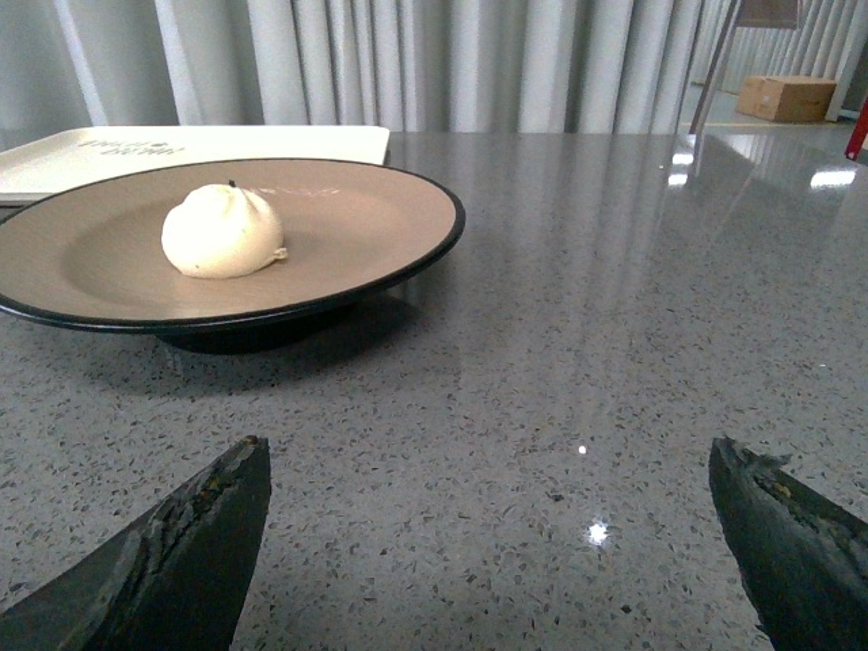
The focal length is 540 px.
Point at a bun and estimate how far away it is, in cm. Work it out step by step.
Position in the image: (224, 231)
Edges: (162, 234), (281, 228)
Size in the image = √((281 - 162)² + (234 - 228)²) = 119 px
True size ≈ 5.5 cm
Distance from the camera = focal length × true size / size in the image = 540 × 5.5 / 119 = 25.0 cm
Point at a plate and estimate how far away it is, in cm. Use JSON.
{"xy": [381, 219], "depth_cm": 31.5}
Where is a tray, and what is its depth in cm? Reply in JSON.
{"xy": [164, 148], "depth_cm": 59.1}
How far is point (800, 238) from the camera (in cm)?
38.2
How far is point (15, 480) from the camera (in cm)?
18.3
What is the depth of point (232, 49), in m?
0.67
